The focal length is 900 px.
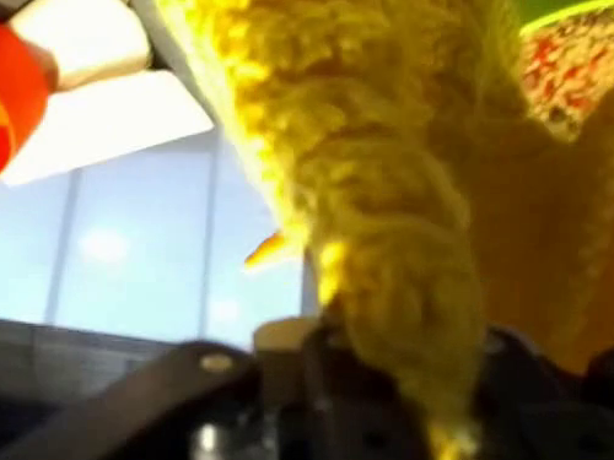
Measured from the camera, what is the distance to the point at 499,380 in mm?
123

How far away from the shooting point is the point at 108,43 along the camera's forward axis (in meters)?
0.48

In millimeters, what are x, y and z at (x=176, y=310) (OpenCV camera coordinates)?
(-108, 67, 737)

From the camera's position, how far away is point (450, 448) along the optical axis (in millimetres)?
121

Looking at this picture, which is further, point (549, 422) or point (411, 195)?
point (411, 195)

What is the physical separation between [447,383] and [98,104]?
43.2 centimetres

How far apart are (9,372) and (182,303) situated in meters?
1.95

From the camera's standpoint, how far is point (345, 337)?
0.13m

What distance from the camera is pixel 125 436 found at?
0.10 metres

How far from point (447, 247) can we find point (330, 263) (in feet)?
0.06

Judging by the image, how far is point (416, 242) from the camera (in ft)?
0.43

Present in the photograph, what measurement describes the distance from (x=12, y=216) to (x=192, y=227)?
0.13 m

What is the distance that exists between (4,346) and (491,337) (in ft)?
7.99

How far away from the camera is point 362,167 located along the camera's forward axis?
140mm

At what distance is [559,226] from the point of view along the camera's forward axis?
6.74 inches

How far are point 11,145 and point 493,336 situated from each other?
38.0 centimetres

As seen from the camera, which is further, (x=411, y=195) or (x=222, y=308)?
(x=222, y=308)

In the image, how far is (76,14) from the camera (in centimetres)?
46.6

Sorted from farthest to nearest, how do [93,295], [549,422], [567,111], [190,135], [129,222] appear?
[93,295]
[129,222]
[190,135]
[567,111]
[549,422]

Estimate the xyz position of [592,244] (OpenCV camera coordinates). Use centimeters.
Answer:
(5.1, 0.3, 16.9)

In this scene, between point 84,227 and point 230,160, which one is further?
point 84,227

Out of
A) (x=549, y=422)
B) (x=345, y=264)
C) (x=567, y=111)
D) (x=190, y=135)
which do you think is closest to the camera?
(x=549, y=422)

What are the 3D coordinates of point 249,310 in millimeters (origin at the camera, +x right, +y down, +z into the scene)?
(-47, 66, 733)
